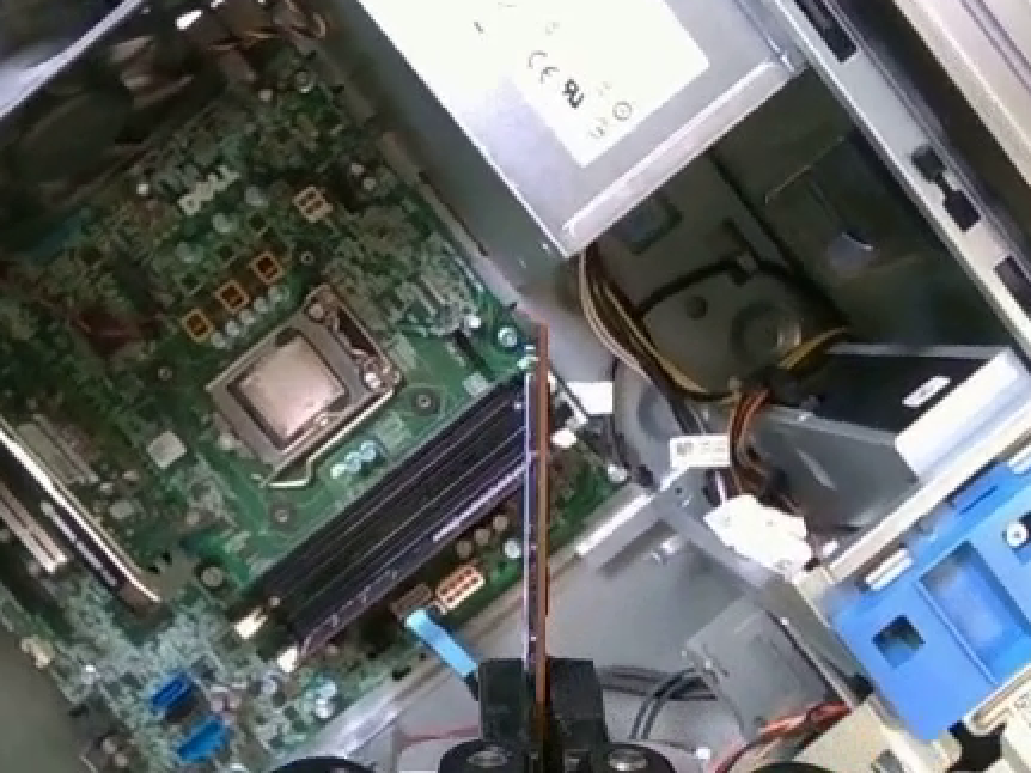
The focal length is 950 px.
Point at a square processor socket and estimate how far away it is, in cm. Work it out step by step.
Pixel: (319, 372)
Edges: (241, 438), (365, 332)
Span in the image = sqrt((365 - 241)**2 + (438 - 332)**2) = 163 px
Actual span ~ 6.6 cm
Depth = focal length * actual span / span in the image = 950 * 6.6 / 163 = 38.5 cm
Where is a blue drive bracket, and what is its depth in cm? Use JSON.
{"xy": [1025, 551], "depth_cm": 24.8}
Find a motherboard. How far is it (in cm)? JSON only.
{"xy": [202, 431], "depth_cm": 38.9}
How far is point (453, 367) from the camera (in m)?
0.391
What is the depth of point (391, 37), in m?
0.241
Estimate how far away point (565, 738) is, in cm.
13.5
